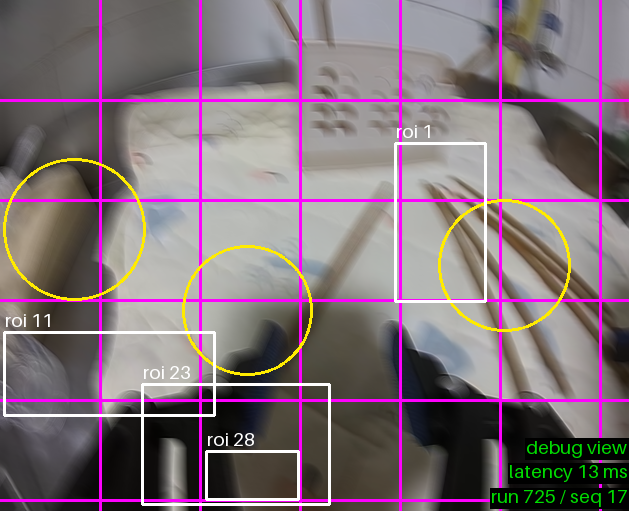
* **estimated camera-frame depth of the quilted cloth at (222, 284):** 0.20 m
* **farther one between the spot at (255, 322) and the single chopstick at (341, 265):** the single chopstick at (341, 265)
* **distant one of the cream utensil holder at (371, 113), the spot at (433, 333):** the cream utensil holder at (371, 113)
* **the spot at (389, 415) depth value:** 0.13 m
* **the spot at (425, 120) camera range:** 0.28 m
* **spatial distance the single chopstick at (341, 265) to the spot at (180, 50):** 0.34 m
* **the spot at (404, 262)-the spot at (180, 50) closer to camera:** the spot at (404, 262)
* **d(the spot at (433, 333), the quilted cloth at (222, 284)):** 0.15 m
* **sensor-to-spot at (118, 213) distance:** 0.23 m
